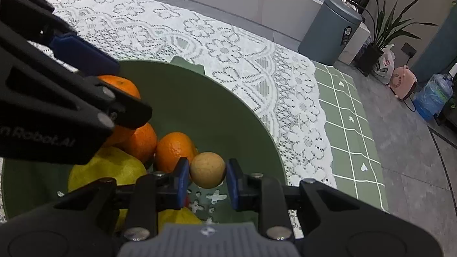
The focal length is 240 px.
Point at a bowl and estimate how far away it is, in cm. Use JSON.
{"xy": [188, 102], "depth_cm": 22.3}
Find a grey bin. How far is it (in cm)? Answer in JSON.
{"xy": [337, 21], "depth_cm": 111.3}
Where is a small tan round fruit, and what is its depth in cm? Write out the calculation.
Location: (207, 166)
Opposite edges: (207, 151), (207, 188)
Span in pixels = 188 - 151 = 37 px
True span ≈ 2.3 cm
Depth = focal length * true span / span in pixels = 240 * 2.3 / 37 = 14.9 cm
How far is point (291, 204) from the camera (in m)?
0.089
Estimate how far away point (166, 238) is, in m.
0.051
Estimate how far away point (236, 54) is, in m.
0.403
